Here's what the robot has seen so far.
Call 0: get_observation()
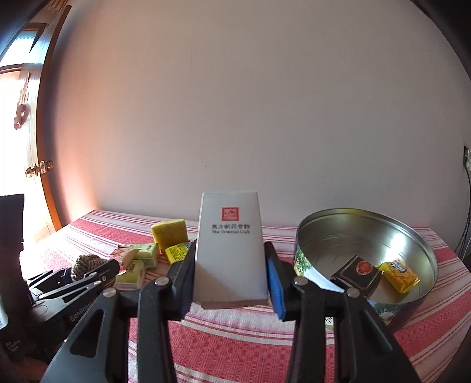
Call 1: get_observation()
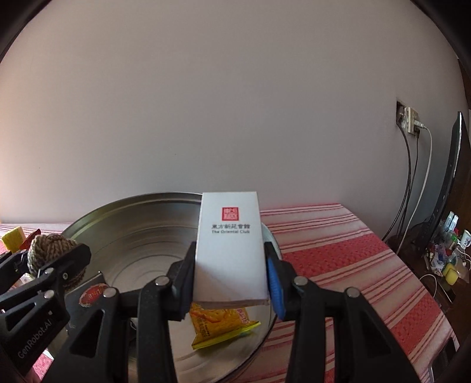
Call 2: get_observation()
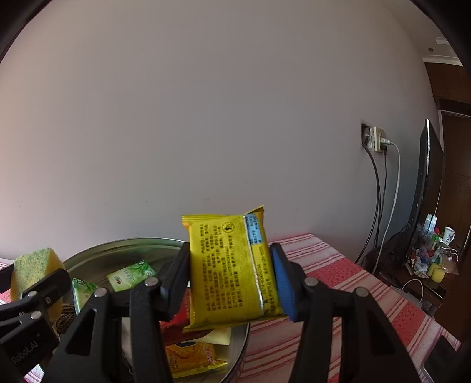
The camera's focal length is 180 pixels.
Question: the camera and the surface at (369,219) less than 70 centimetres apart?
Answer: Yep

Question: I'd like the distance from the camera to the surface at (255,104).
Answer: 28.0 centimetres

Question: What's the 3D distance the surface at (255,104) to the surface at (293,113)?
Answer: 8.3 centimetres

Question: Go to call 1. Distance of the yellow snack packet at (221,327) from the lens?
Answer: 11.7 centimetres

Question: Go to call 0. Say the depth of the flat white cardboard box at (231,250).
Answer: 10.0 centimetres

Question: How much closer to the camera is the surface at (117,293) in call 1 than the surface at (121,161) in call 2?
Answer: 17.5 centimetres

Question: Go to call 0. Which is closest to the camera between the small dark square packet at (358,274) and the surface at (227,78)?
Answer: The small dark square packet at (358,274)

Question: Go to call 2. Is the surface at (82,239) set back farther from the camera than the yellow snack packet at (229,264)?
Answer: Yep

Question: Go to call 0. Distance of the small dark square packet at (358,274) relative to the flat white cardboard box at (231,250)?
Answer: 17.4 centimetres

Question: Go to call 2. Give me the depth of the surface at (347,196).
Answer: 41.7 centimetres

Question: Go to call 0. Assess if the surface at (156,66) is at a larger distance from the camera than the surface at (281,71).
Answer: Yep

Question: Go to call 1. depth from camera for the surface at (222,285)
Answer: 8.7 centimetres

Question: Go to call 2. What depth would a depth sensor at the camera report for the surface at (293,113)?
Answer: 30.6 centimetres

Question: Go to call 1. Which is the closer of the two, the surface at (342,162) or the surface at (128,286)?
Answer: The surface at (128,286)

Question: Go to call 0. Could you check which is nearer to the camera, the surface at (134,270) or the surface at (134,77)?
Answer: The surface at (134,270)

